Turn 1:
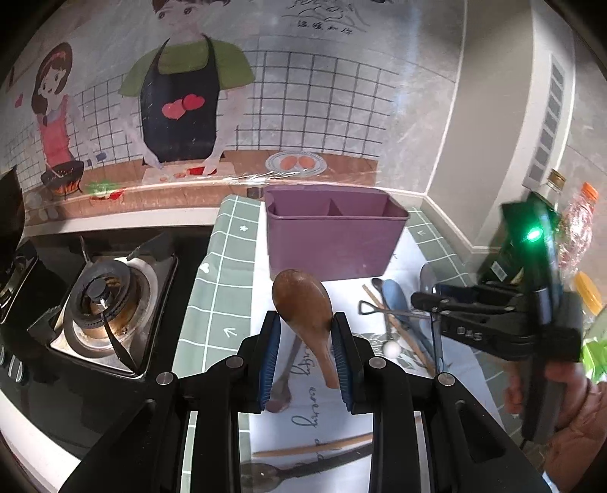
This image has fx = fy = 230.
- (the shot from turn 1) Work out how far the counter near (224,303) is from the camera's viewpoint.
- around 27.6 centimetres
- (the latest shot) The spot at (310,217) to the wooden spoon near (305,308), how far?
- around 14.9 centimetres
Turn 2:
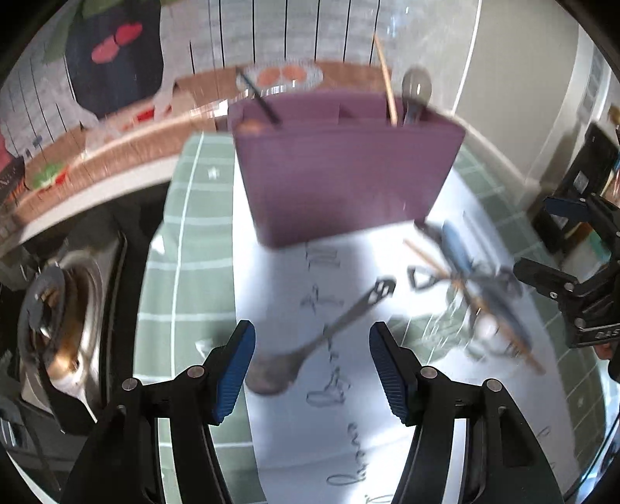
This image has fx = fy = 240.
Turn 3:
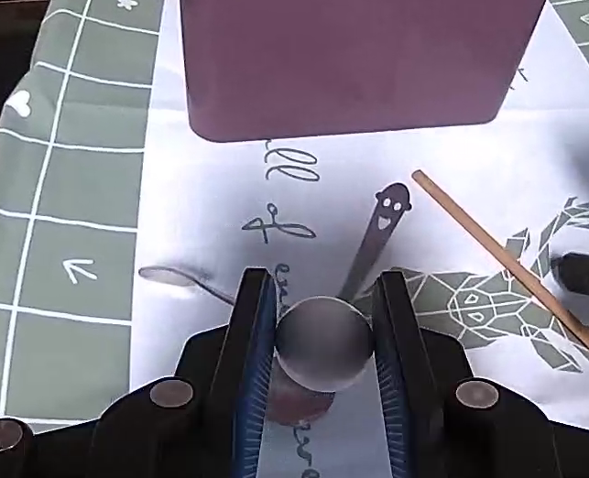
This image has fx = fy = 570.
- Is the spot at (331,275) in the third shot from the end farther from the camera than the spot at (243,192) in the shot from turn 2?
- yes
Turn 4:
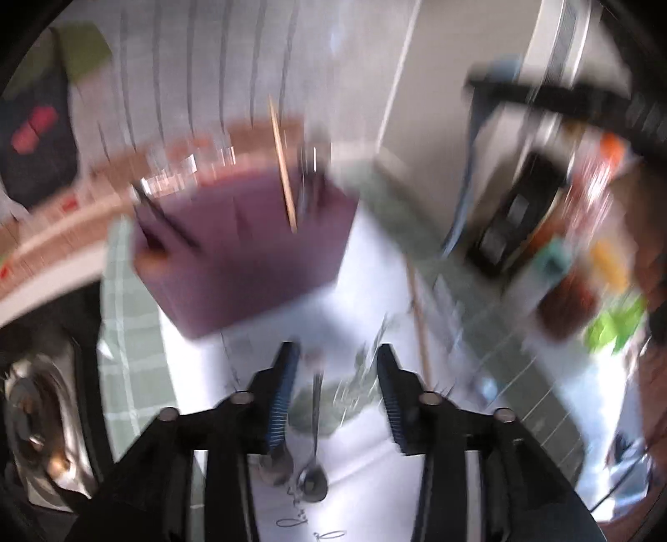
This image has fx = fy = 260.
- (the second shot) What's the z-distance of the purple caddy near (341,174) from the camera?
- around 15.1 centimetres
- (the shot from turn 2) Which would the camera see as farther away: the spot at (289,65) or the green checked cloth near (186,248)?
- the spot at (289,65)
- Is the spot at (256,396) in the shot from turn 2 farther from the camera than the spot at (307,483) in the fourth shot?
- no
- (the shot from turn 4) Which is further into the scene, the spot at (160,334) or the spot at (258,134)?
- the spot at (258,134)
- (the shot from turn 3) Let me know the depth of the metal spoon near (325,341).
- around 12.6 centimetres
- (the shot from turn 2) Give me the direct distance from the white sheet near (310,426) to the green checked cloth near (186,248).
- around 17.1 centimetres
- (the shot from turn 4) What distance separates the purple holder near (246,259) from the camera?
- around 17.6 centimetres
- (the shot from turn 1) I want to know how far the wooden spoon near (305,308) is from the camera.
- around 12.3 centimetres
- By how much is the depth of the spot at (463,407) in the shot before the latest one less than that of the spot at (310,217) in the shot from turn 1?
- 17.5 centimetres
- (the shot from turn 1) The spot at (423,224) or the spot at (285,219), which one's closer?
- the spot at (285,219)
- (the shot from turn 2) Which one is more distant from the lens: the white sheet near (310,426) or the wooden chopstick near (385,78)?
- the wooden chopstick
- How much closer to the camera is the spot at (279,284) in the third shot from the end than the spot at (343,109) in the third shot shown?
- 9.5 centimetres
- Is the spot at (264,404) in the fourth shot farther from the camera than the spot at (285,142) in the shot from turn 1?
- no
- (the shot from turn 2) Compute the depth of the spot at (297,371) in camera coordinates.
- around 14.7 centimetres
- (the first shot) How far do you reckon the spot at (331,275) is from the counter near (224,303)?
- around 14.8 centimetres
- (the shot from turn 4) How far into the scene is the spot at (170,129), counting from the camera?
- around 22.7 centimetres
